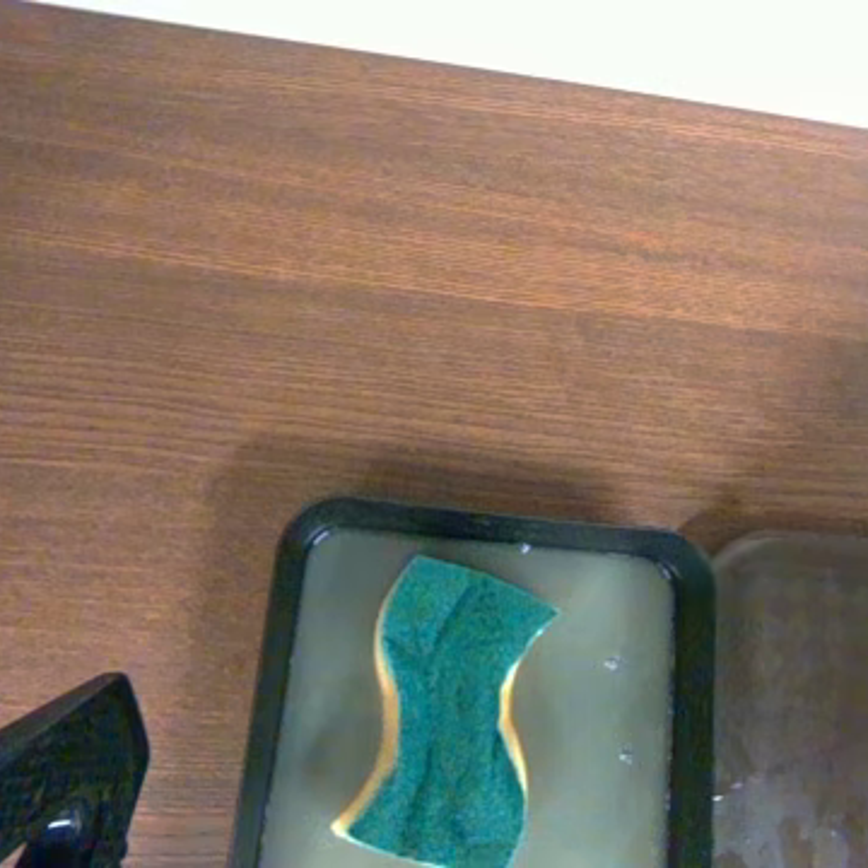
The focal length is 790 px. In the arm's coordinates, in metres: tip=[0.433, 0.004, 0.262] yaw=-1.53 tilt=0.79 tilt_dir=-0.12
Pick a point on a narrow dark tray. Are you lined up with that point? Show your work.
Narrow dark tray: pixel (343, 514)
Going straight down, the gripper lands at: (440, 698)
Offset right in the image ≈ -0.046 m
Offset up in the image ≈ 0.078 m
Image right, in the arm's axes = (cos(yaw), sin(yaw)) = (cos(-1.53), sin(-1.53)) = (0.041, -0.999)
Image up, in the arm's axes = (-sin(yaw), cos(yaw)) = (0.999, 0.041)
Move = offset right × image right + offset up × image up = -0.046 × (0.041, -0.999) + 0.078 × (0.999, 0.041) = (0.076, 0.049) m
New position = tip + move = (0.433, 0.004) + (0.076, 0.049) = (0.509, 0.053) m
Length of the move = √(0.076² + 0.049²) = 0.090 m
Lined up (within 0.02 m)? 0.090 ≥ 0.02, so no
